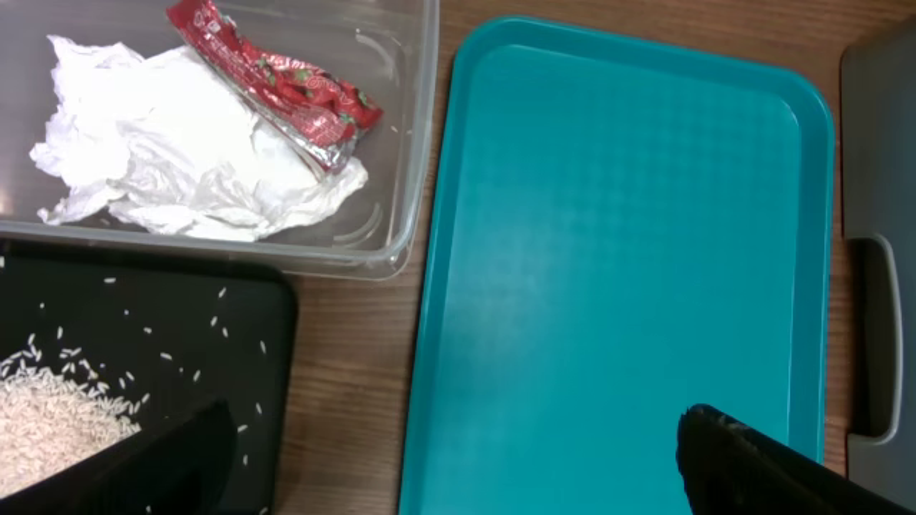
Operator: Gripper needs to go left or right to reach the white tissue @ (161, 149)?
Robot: Left.
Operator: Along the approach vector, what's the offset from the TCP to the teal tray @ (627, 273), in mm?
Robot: Around 233 millimetres.
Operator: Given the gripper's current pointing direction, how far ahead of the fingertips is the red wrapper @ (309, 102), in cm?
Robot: Around 22.8 centimetres.
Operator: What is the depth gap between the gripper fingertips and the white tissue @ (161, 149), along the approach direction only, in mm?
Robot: Around 208 millimetres.
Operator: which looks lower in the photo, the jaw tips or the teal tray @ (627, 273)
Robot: The jaw tips.
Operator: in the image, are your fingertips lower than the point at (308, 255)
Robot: Yes.
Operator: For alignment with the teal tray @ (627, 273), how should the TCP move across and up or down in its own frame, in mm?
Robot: Right by 125 millimetres / down by 89 millimetres.
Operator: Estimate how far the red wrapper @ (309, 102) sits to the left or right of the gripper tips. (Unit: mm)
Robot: Left by 92 millimetres.
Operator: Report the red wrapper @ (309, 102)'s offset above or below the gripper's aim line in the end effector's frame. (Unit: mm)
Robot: Up by 33 millimetres.
